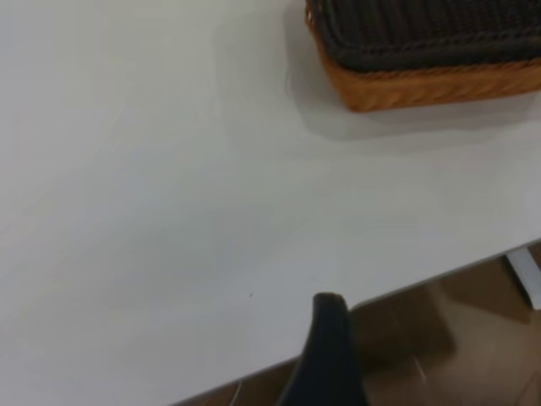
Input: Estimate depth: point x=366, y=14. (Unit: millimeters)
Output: Close to 559 millimeters.
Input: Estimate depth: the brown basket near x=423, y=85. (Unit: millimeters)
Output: Close to 502 millimeters.
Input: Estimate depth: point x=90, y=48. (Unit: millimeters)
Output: Close to 599 millimeters.
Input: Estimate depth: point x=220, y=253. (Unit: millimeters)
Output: Close to 500 millimeters.
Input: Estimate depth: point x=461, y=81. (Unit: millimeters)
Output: Close to 508 millimeters.
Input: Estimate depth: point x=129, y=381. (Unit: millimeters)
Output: Close to 451 millimeters.
